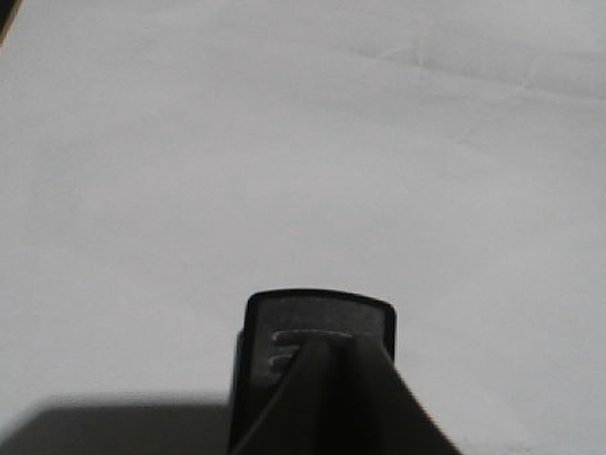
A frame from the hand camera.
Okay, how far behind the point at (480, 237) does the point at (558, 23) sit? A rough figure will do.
0.03 m
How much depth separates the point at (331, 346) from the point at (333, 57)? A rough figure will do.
0.12 m
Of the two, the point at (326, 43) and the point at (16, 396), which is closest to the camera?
The point at (16, 396)
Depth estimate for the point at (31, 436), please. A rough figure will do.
0.19 m
